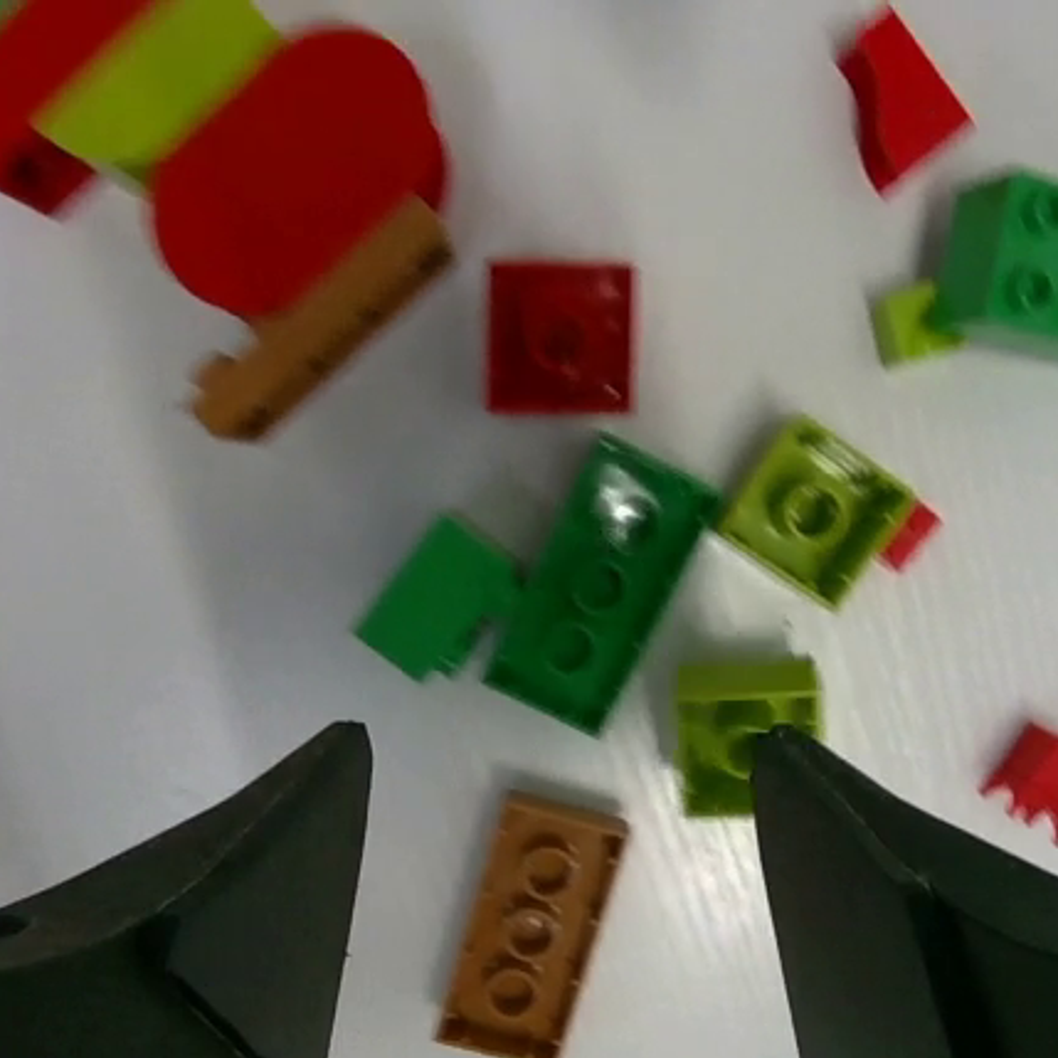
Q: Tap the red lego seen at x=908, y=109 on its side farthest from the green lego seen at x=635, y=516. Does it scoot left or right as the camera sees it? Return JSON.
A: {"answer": "left"}
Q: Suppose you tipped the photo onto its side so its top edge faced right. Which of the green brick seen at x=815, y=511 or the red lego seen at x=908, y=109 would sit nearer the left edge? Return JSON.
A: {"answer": "the green brick"}
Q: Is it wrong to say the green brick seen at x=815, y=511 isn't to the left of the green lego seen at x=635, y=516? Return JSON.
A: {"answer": "no"}
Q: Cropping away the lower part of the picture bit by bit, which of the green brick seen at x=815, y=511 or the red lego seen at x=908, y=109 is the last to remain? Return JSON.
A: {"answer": "the red lego"}
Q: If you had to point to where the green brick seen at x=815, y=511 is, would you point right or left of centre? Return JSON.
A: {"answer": "right"}
